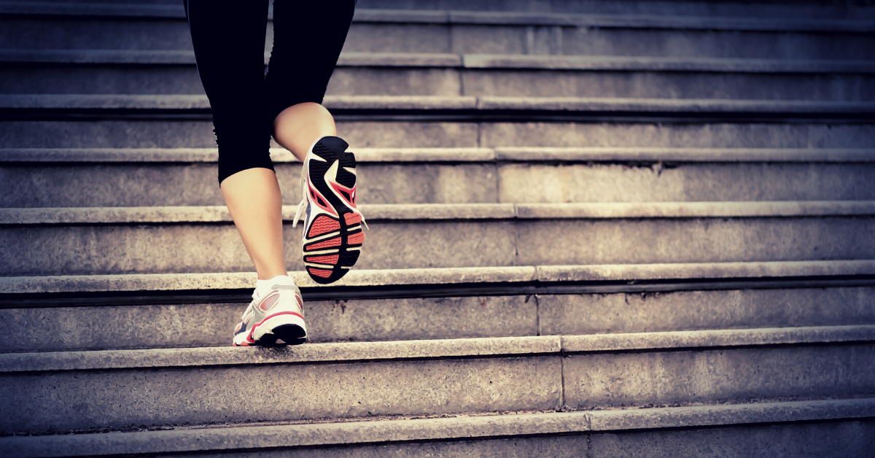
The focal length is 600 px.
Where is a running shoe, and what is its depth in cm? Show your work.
Pixel: (329, 210)
Endpoints: (328, 136), (329, 282)
Apparent span = sqrt((329 - 328)^2 + (282 - 136)^2) = 146 px
True span: about 26.0 cm
Depth = focal length * true span / apparent span = 600 * 26.0 / 146 = 106.8 cm
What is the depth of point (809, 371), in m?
1.448
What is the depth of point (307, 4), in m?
1.107
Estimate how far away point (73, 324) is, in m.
1.371
